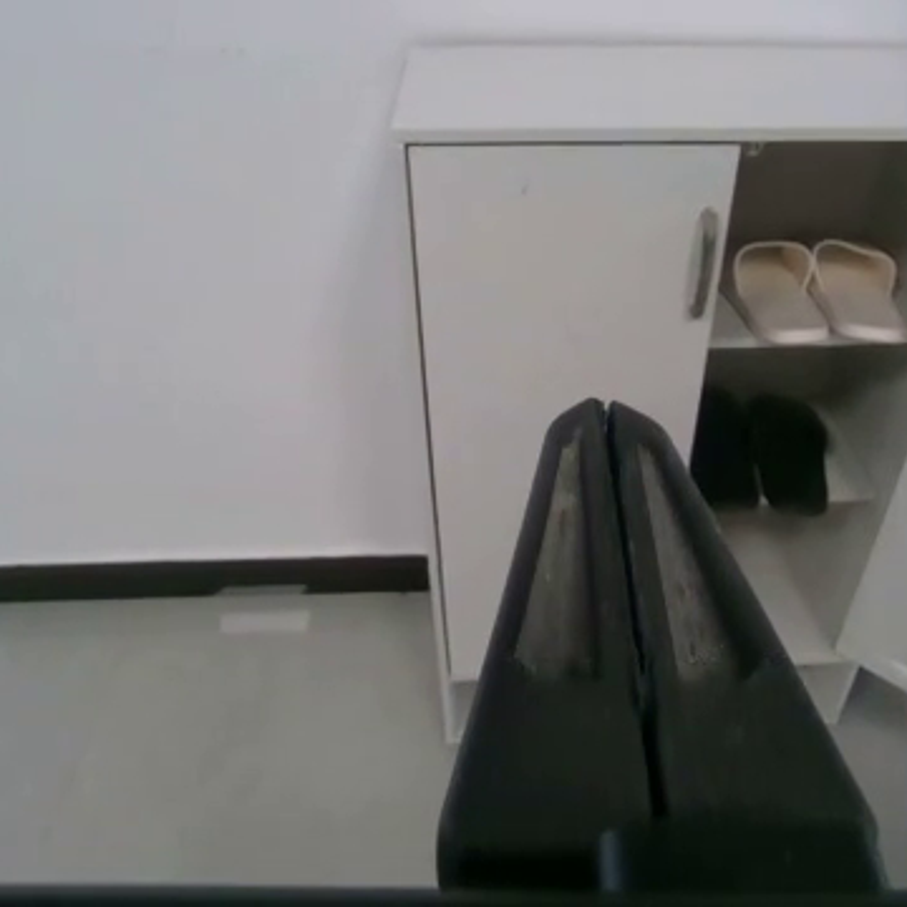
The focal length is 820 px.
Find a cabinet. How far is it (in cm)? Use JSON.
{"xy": [716, 102], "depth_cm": 54.8}
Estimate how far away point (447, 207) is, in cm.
52.0
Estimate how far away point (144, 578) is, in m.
0.996
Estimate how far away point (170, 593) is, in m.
1.015
